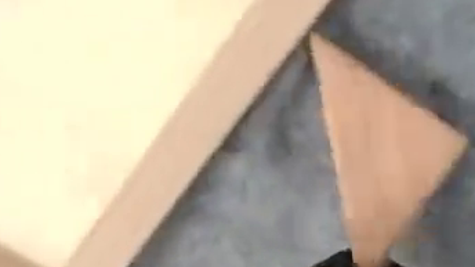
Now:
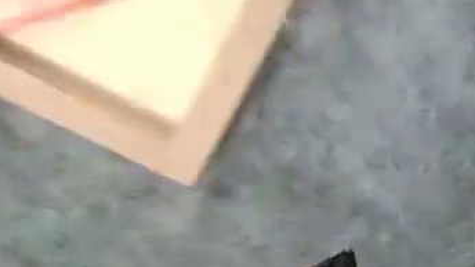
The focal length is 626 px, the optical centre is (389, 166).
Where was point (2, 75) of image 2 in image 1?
out of view
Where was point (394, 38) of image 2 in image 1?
[327, 218]
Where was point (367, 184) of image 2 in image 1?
out of view
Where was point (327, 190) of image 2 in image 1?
out of view
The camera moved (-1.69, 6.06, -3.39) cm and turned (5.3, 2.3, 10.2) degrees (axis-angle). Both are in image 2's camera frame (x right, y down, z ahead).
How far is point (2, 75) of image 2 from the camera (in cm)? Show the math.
Same point in image 1: out of view, so can't triangulate
Depth by eye: about 15.3 cm
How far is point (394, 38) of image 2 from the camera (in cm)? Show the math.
Same point in image 1: (327, 218)
Lens distortion: small
Corrected for the turn = (327, 218) rotated by (-5.3, -2.3, -10.2) degrees = (316, 290)
Parallax in y = 290 - 38 = 252 px
Pixels from centre = 290 - 166 = 124 px
Depth = (focal length * move down - pixels from centre * move ahead) / parallax = (626 * 6.06 - 124 * (-3.39)) / 252 = (3793.56 - (-420.36)) / 252 = 4213.92 / 252 = 16.7 cm
